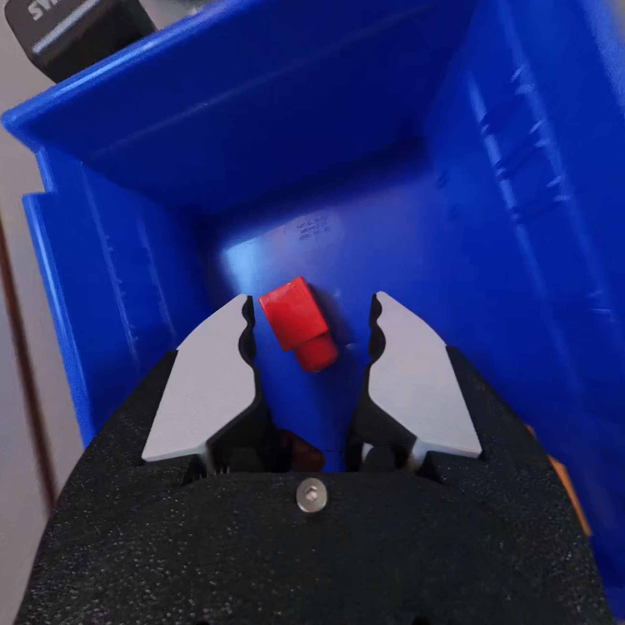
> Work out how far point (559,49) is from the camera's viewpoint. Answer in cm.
9.0 centimeters.
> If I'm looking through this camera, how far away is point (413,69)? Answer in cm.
13.4 centimeters.
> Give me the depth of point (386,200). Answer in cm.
18.4 centimeters.
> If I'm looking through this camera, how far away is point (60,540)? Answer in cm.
4.8 centimeters.
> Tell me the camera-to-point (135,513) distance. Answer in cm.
5.1 centimeters.
